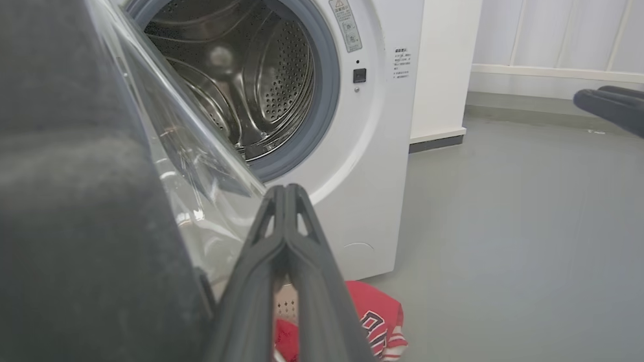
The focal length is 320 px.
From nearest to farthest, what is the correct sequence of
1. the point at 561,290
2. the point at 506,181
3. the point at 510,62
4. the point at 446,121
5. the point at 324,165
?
1. the point at 324,165
2. the point at 561,290
3. the point at 506,181
4. the point at 446,121
5. the point at 510,62

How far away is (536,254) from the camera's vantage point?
83.5cm

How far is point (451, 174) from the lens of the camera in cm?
120.7

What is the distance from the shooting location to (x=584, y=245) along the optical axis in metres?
0.856

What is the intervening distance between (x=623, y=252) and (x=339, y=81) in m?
0.871

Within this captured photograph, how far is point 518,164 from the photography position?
4.107 ft

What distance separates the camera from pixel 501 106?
1712 mm

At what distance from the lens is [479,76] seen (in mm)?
1772

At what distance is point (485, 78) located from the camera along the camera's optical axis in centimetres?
178.7

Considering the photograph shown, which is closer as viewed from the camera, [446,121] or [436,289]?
[436,289]

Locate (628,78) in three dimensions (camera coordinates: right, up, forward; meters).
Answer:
(1.507, 0.504, 1.572)

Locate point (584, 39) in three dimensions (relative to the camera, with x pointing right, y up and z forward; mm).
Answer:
(1318, 715, 1604)

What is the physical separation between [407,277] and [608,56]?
5.613ft

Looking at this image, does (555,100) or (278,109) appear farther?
(555,100)

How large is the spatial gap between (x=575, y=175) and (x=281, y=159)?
3.793 feet

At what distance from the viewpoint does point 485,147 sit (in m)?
1.395

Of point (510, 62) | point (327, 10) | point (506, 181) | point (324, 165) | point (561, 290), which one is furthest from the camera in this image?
point (510, 62)

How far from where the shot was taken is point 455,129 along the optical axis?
1.390m

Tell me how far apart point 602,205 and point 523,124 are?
28.38 inches

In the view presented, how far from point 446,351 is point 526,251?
394 mm

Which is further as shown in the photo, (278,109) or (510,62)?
(510,62)

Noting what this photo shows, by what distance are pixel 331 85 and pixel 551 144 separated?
132.2 centimetres

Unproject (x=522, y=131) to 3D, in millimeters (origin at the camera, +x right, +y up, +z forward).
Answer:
(949, 238, 1545)
